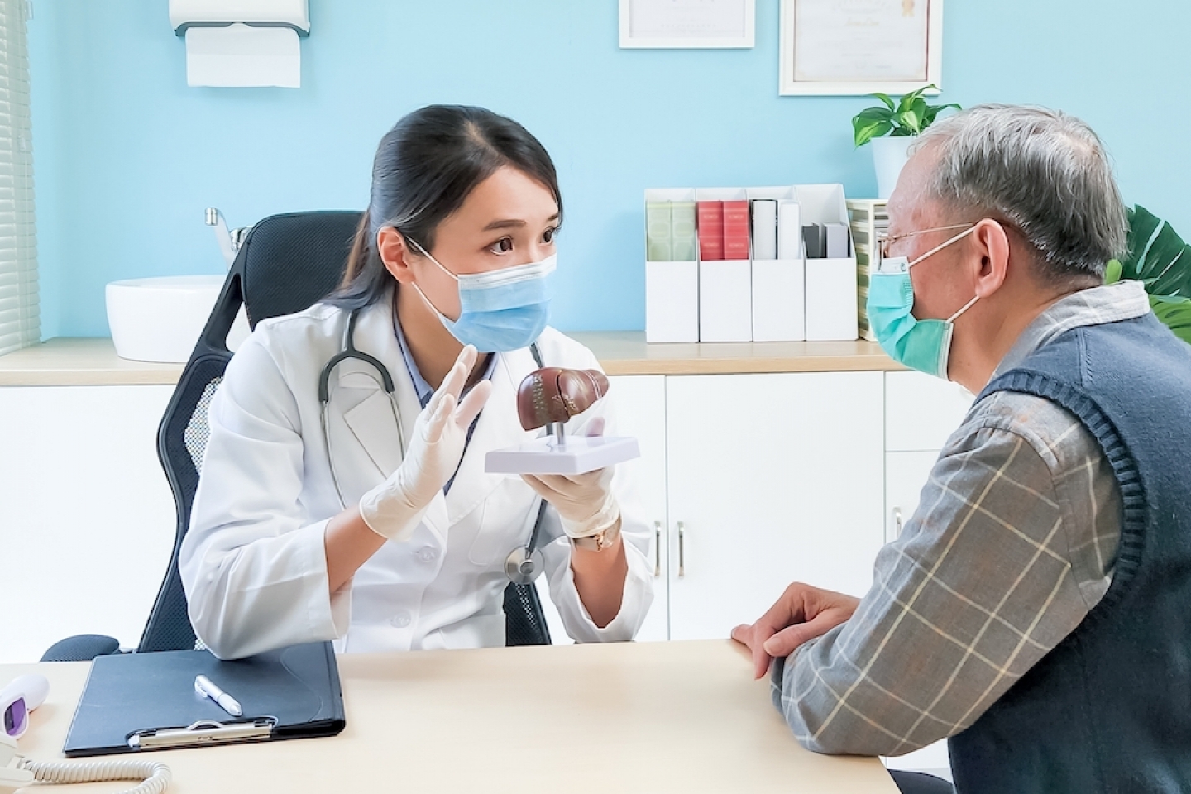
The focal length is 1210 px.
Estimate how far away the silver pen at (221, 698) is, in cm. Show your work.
Edge pixels: (194, 678), (242, 715)
Physical span parallel to the image plane ≈ 6.0 cm
Span in the image = √((242 - 194)² + (715 - 678)²) = 61 px
Depth = focal length · physical span / span in the image = 1210 · 6.0 / 61 = 119.0 cm
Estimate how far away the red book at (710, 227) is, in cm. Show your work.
Edge pixels: (709, 200), (710, 260)
Physical span parallel to the image plane ≈ 13.5 cm
Span in the image = √((710 - 709)² + (260 - 200)²) = 60 px
Depth = focal length · physical span / span in the image = 1210 · 13.5 / 60 = 272.2 cm
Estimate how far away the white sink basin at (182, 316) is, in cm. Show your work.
Edge pixels: (109, 323), (247, 315)
Physical span parallel to the image plane ≈ 28.6 cm
Span in the image = √((247 - 109)² + (323 - 315)²) = 138 px
Depth = focal length · physical span / span in the image = 1210 · 28.6 / 138 = 250.8 cm
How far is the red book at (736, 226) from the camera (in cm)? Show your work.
Edge pixels: (736, 200), (736, 260)
Physical span parallel to the image plane ≈ 13.4 cm
Span in the image = 260 - 200 = 60 px
Depth = focal length · physical span / span in the image = 1210 · 13.4 / 60 = 270.2 cm
